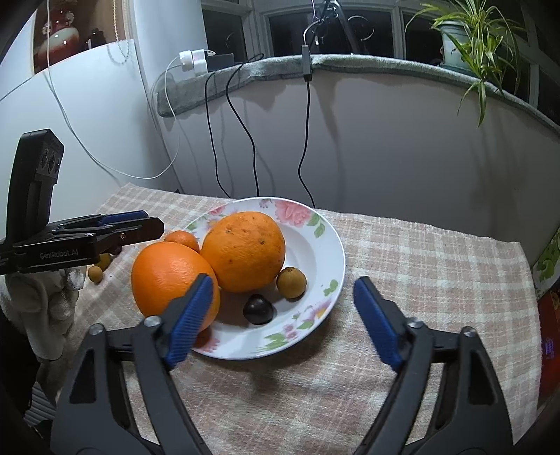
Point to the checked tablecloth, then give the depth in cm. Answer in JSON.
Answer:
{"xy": [420, 265], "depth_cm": 18.7}

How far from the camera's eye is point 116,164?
41.7cm

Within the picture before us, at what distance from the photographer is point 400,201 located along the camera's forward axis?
40.2 cm

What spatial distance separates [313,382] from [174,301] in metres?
0.12

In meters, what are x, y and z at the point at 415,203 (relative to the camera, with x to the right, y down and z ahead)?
(0.280, -0.037, 0.388)

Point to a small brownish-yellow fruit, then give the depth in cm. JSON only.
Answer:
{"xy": [291, 281], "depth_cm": 16.7}

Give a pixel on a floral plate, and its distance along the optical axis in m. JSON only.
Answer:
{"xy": [316, 224], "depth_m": 0.212}

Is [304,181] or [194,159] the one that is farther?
[194,159]

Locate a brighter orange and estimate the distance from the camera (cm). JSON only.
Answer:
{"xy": [168, 276], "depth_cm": 11.7}

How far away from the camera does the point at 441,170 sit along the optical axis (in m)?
0.32

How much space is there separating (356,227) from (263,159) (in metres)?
0.30

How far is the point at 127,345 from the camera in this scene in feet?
0.18

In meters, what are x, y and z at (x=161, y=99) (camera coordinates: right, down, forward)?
(-0.312, -0.314, 0.429)

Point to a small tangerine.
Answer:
(182, 241)

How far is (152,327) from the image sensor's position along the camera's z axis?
0.214 ft

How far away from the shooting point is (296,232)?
0.725 feet

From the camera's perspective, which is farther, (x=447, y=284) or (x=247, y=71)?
(x=247, y=71)

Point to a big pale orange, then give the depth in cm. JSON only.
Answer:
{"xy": [243, 250], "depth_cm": 15.7}

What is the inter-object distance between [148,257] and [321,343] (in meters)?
0.14

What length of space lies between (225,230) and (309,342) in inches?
4.46

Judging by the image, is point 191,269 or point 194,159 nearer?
point 191,269

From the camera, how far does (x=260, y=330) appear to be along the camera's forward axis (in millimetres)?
149

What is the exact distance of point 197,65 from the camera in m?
0.36
